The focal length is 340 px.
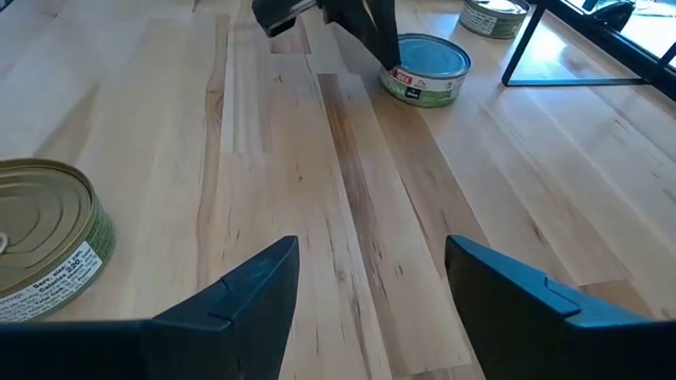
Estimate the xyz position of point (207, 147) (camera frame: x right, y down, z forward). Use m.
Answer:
(-0.104, -0.032, 0.258)

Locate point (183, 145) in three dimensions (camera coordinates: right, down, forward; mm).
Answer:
(-122, -34, 256)

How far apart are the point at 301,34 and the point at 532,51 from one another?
0.297 meters

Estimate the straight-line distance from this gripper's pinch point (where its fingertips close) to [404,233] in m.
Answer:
0.119

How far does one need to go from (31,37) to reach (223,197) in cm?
29.0

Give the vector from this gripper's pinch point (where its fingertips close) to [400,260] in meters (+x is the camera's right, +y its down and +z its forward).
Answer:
(0.024, 0.025, 0.102)

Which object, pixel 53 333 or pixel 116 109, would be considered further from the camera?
pixel 116 109

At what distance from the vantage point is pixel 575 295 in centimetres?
6.7

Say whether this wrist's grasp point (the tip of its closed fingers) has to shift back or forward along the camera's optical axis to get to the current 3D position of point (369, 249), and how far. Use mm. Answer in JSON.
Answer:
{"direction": "forward", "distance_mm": 104}

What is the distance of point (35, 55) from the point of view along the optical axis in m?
0.310

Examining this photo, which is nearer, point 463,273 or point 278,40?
point 463,273

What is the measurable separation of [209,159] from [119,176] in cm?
5.8

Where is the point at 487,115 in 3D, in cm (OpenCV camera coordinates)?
(13.7, -7.2, 33.0)

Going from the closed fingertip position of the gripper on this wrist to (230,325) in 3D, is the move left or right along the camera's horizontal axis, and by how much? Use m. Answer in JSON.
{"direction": "left", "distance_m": 0.030}

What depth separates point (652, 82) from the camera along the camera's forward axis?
0.410 metres

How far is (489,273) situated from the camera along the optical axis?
0.079 meters

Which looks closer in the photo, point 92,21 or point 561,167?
point 561,167

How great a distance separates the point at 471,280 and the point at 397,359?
104mm

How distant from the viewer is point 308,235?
0.707 ft

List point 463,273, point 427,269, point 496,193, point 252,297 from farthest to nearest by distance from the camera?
point 496,193 > point 427,269 > point 463,273 > point 252,297

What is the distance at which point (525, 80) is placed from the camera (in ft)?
1.246

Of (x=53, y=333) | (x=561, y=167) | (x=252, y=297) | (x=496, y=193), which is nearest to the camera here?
(x=53, y=333)

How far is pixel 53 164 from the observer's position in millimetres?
189

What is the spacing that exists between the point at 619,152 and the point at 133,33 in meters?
0.495

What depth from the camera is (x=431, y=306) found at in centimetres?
19.3

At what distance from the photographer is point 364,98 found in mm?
324

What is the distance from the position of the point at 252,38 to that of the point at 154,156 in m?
0.200
